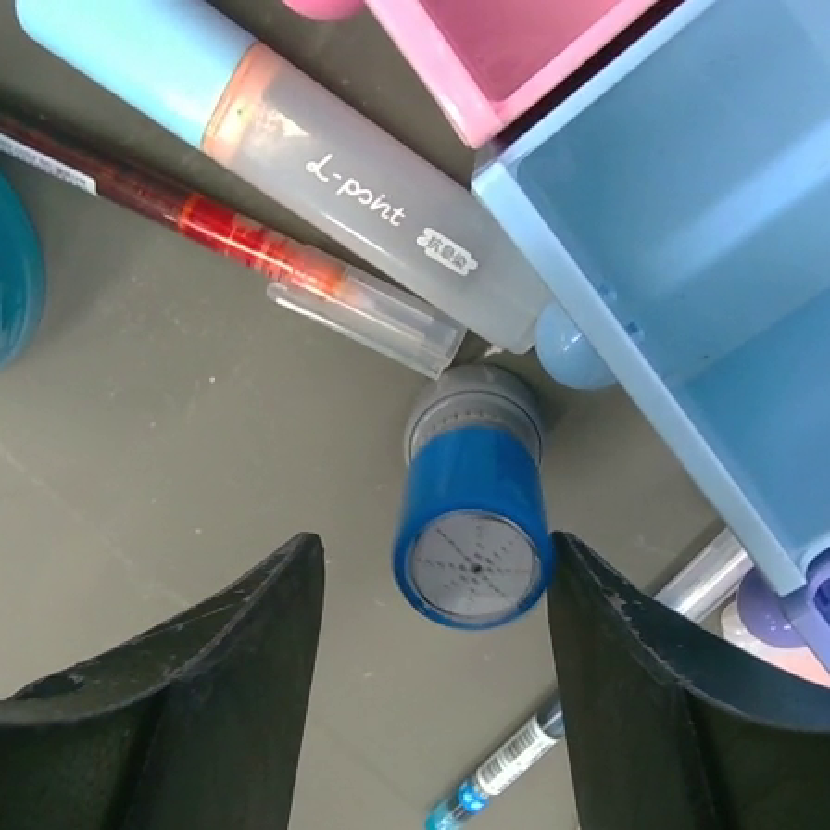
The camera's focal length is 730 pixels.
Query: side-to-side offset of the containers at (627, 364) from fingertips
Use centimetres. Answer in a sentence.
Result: The TCP must translate sideways to align with the containers at (627, 364), by 2.6 cm to the right.
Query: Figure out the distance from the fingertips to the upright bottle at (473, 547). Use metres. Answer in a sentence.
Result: The separation between the fingertips and the upright bottle at (473, 547) measures 0.024 m.
